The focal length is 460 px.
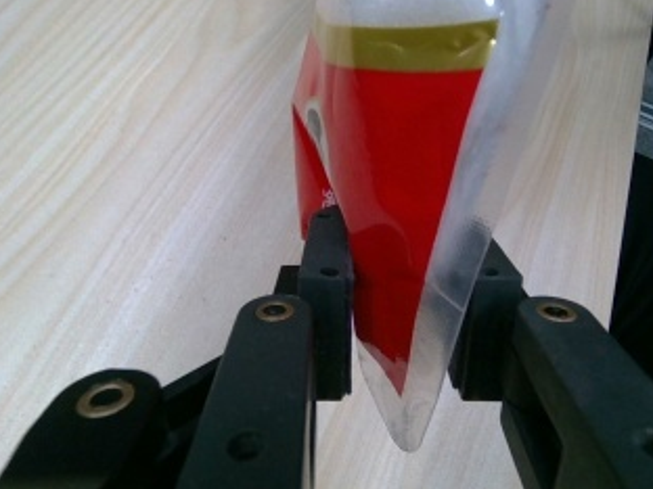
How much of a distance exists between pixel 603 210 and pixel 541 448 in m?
0.214

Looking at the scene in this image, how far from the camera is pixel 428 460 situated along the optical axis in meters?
0.179

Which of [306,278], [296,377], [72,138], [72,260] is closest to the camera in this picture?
[296,377]

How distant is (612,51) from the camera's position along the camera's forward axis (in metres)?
0.296

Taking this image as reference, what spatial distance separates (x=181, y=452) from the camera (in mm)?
62

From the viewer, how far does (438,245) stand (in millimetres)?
74

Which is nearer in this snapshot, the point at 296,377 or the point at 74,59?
the point at 296,377

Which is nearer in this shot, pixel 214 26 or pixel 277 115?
pixel 277 115

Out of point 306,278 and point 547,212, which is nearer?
point 306,278

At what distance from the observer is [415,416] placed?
0.303ft

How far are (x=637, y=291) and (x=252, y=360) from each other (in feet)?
1.090

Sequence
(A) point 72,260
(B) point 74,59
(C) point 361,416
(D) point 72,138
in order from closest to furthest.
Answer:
(C) point 361,416, (A) point 72,260, (D) point 72,138, (B) point 74,59

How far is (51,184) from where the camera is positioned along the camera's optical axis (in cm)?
22.1

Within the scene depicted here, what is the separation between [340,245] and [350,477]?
12.1 centimetres

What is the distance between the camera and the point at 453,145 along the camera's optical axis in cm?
6.6

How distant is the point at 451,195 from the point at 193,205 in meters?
0.174

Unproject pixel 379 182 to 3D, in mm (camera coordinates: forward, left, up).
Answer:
(73, -9, 10)

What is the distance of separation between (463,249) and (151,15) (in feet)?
0.898

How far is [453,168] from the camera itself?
6.7 cm

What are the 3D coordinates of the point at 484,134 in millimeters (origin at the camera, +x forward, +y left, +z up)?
(64, -23, 16)

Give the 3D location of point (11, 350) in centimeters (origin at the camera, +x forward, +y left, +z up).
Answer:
(18.8, 12.4, -4.2)

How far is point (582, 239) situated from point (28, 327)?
0.853 feet

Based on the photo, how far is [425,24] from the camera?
2.40 inches
